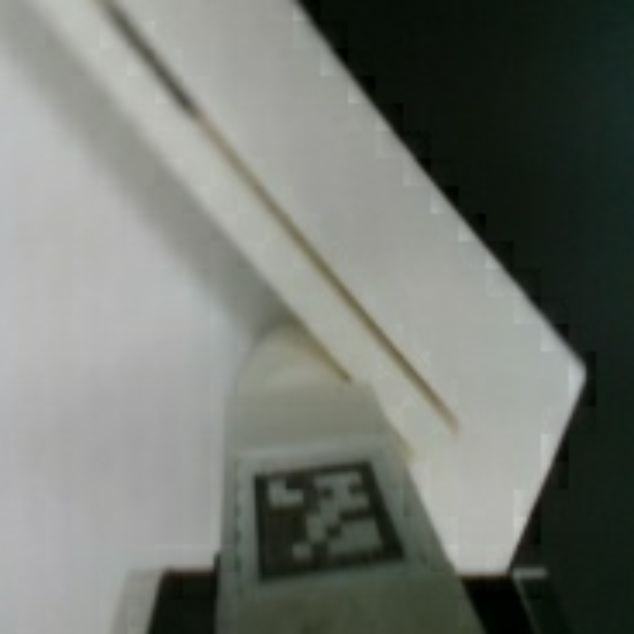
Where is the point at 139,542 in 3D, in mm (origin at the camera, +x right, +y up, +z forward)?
(-47, -34, 144)

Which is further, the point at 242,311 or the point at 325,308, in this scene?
the point at 242,311

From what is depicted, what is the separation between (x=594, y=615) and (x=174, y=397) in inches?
4.77

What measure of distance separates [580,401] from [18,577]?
0.15 metres

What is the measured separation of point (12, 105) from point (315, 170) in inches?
3.01

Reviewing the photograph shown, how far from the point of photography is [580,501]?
152mm

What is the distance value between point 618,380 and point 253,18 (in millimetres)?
110

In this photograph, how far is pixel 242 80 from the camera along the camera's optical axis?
106mm

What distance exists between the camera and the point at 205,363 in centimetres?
13.9

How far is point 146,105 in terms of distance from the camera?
0.347ft

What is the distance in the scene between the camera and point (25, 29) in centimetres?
12.7

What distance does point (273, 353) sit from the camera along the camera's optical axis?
129mm

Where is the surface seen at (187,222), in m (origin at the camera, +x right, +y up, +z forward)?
(-0.032, 0.013, 0.135)

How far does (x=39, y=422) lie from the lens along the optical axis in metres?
0.14

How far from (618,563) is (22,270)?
0.16 meters

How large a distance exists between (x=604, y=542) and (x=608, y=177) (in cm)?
5.6

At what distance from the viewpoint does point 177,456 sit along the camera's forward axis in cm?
14.2

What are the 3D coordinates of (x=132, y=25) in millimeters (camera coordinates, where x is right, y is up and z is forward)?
(-36, 32, 104)

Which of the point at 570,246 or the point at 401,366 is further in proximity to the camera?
the point at 570,246

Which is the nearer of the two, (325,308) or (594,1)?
(325,308)

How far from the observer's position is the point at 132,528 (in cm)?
14.3
